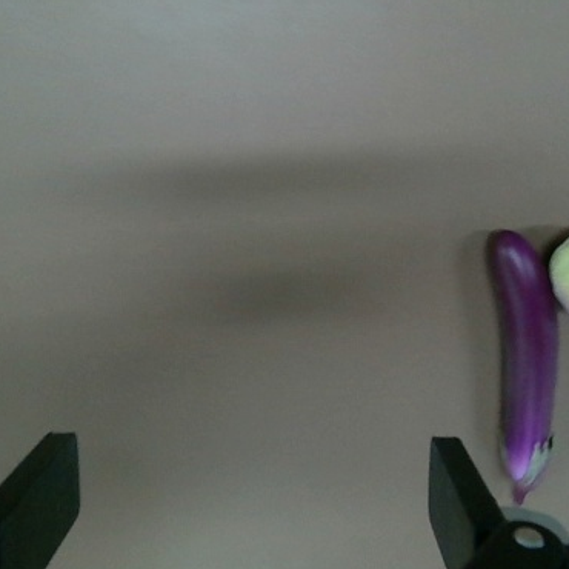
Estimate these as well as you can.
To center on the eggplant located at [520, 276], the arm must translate right.
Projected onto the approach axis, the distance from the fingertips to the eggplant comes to 276mm.
